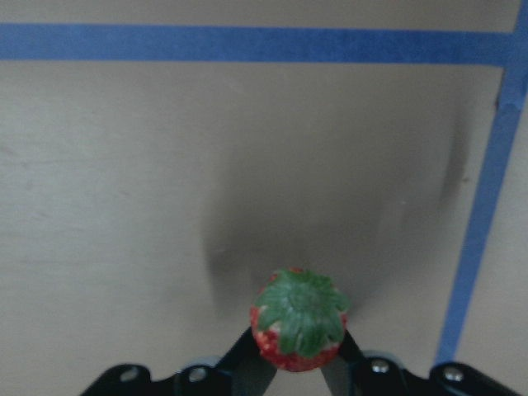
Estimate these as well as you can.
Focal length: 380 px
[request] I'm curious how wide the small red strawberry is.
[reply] 32 mm or so.
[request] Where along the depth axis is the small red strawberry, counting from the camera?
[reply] It's roughly 122 mm from the lens.
